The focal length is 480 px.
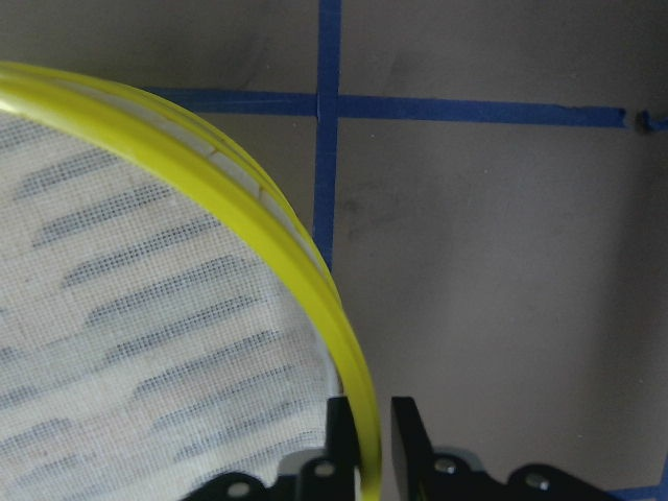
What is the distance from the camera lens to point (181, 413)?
0.161m

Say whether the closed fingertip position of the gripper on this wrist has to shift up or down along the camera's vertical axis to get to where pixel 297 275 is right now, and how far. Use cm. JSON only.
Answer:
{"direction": "up", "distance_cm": 5.3}

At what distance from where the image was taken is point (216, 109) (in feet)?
0.712

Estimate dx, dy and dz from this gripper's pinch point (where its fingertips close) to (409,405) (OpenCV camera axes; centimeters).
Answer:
(1.1, -1.1, -0.9)

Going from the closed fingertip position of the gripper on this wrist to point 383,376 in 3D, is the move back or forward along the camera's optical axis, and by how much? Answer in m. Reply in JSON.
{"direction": "forward", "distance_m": 0.106}

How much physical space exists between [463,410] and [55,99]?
10.04 inches

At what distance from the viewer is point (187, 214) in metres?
0.144

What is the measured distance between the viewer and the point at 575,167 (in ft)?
0.822

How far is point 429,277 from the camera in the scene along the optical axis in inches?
10.02

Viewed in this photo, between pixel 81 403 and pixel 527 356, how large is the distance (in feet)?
0.742

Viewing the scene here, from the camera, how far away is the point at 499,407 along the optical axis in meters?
0.283

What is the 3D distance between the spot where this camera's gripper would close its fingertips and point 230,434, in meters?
0.049

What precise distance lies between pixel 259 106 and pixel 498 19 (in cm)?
11.9

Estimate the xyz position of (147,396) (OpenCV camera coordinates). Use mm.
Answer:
(-64, 49, 159)

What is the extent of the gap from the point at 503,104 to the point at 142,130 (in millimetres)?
185

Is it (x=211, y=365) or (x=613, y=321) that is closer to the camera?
(x=211, y=365)

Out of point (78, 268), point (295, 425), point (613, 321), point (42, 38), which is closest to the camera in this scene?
point (78, 268)

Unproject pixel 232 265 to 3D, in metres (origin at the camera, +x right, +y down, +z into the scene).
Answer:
(-0.034, 0.006, 0.150)

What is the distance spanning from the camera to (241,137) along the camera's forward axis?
0.222m

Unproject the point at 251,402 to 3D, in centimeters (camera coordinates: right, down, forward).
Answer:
(-3.0, 5.2, 16.3)

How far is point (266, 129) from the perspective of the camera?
0.223 meters

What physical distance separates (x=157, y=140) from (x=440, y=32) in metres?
0.164

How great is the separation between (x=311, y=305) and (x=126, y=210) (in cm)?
6.4

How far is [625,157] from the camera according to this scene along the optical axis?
0.253m

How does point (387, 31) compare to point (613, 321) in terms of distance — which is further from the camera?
point (613, 321)

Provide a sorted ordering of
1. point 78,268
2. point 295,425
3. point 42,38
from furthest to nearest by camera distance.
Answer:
point 42,38 > point 295,425 > point 78,268

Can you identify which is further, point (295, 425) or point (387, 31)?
point (387, 31)
